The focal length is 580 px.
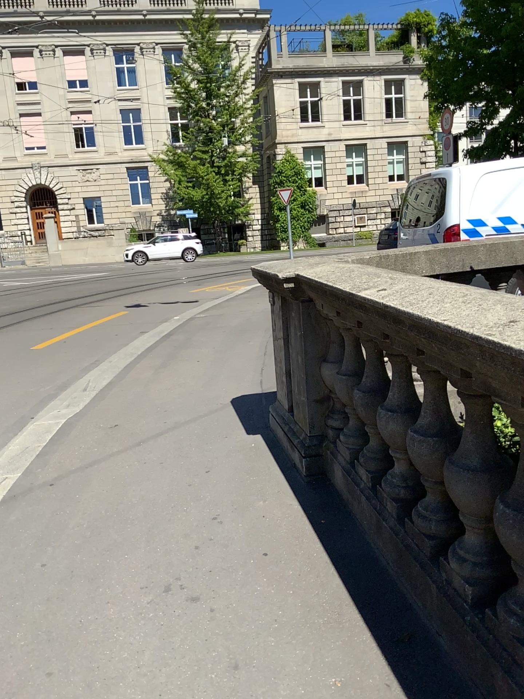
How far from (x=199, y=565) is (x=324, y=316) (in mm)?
1156

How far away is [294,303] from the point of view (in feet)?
9.49

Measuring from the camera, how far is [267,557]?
2.35 metres

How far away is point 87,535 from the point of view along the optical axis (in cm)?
263

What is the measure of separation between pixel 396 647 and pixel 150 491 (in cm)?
155

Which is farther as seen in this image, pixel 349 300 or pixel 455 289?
pixel 349 300

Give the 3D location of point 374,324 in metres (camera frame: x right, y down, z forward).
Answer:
(0.40, -0.08, 2.10)

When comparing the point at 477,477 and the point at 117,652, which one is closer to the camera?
the point at 477,477

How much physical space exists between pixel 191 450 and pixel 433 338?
2212 millimetres

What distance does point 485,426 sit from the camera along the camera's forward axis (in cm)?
164

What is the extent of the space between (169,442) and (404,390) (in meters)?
1.91

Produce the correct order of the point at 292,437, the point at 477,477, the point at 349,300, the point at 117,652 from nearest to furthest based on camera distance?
1. the point at 477,477
2. the point at 117,652
3. the point at 349,300
4. the point at 292,437

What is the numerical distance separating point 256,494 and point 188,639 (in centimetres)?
101

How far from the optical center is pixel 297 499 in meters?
2.79

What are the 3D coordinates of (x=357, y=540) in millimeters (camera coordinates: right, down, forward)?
(387, 791, 2383)

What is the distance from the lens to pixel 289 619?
1.98 m

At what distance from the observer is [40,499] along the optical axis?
302 centimetres

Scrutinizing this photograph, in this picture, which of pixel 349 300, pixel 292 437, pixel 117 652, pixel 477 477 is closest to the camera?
pixel 477 477

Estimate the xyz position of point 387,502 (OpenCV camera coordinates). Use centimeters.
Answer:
(48, 60, 226)

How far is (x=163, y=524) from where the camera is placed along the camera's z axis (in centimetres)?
266

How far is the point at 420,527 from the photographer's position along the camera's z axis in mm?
2000

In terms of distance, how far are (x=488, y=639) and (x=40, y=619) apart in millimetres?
1523

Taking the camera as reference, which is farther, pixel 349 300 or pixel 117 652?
pixel 349 300
